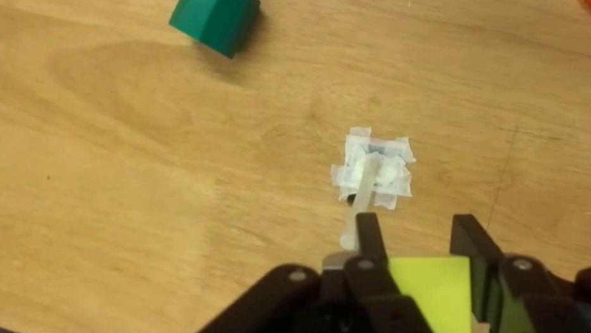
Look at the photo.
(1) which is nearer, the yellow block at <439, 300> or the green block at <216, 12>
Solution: The yellow block.
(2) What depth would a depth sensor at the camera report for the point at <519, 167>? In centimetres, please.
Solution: 25.9 cm.
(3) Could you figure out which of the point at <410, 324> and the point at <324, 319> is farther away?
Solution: The point at <324, 319>.
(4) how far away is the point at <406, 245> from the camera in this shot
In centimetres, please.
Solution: 27.6 cm.
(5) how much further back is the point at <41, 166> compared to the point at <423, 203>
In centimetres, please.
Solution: 5.4 cm.
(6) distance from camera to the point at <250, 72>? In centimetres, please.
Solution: 29.2 cm.
